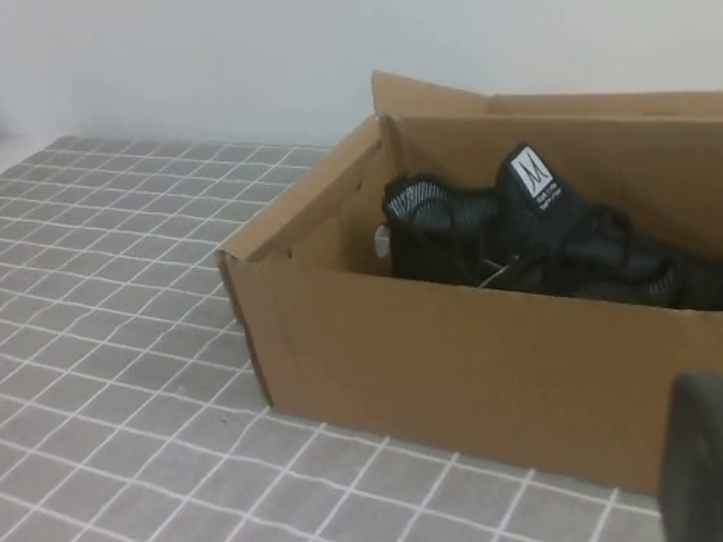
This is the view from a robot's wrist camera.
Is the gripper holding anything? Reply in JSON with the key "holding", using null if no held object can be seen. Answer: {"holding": null}
From where the camera stands, is the spot at pixel (305, 153) or the spot at pixel (700, 287) closer? Answer: spot at pixel (700, 287)
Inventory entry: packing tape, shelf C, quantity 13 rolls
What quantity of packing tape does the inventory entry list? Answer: The entry lists 13 rolls of packing tape.
Which has the larger depth value, the spot at pixel (529, 143) or the spot at pixel (536, 475)? Answer: spot at pixel (529, 143)
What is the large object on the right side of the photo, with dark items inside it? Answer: It is an open cardboard box.
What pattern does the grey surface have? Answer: It has a grid of white lines.
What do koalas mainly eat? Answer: Koalas mainly eat eucalyptus leaves.
